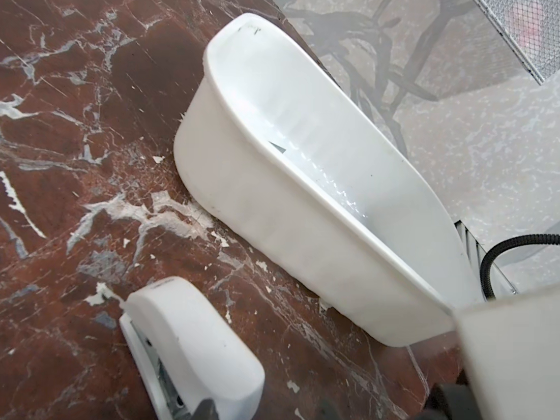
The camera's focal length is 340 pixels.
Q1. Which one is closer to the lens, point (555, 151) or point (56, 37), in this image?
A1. point (56, 37)

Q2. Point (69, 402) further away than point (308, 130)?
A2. Nope

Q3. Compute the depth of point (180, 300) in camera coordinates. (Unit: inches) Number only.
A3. 5.0

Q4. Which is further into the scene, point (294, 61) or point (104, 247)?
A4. point (294, 61)

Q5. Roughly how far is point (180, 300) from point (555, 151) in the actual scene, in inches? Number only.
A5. 25.5

